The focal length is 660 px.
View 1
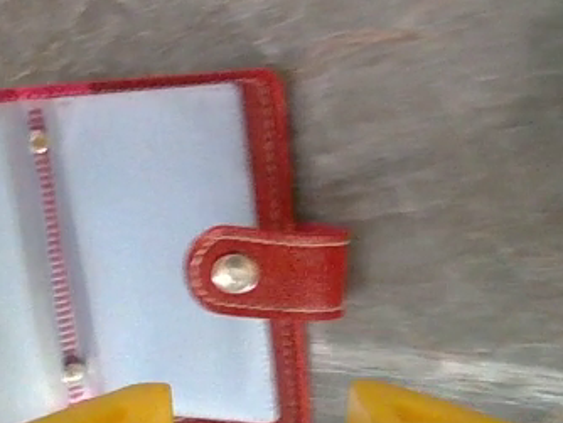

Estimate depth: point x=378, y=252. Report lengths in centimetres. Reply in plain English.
It's 16.8 cm away.
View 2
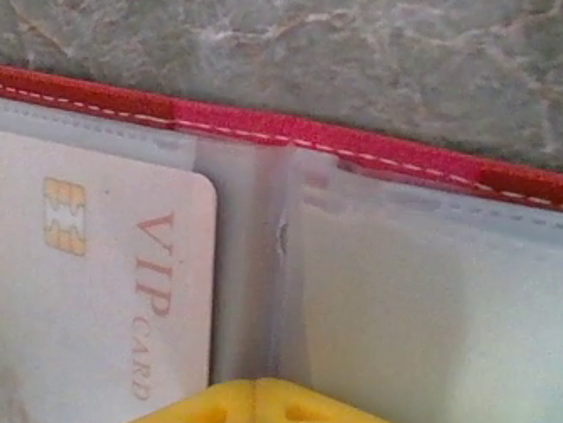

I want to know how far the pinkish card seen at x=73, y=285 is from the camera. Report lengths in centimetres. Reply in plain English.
I'd say 10.5 cm.
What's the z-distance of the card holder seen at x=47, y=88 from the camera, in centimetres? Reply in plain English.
Estimated at 10.3 cm.
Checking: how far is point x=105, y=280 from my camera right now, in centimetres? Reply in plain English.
About 10.2 cm from the camera.
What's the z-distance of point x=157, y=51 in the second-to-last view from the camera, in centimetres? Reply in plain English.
18.2 cm.
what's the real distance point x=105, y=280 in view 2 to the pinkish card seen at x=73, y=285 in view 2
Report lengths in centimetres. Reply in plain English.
Just about 0.7 cm.
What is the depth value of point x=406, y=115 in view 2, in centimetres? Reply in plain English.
Depth: 8.2 cm.
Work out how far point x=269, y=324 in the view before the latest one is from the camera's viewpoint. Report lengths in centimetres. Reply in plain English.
Looks like 18.5 cm.
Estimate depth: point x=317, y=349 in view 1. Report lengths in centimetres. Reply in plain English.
18.2 cm or so.
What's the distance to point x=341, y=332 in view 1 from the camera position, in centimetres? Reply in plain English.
About 17.8 cm.
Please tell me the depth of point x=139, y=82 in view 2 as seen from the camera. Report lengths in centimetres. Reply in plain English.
Depth: 9.8 cm.
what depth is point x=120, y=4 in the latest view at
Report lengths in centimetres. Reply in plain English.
Roughly 9.6 cm.
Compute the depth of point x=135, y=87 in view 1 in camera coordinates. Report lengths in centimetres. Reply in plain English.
About 18.4 cm.
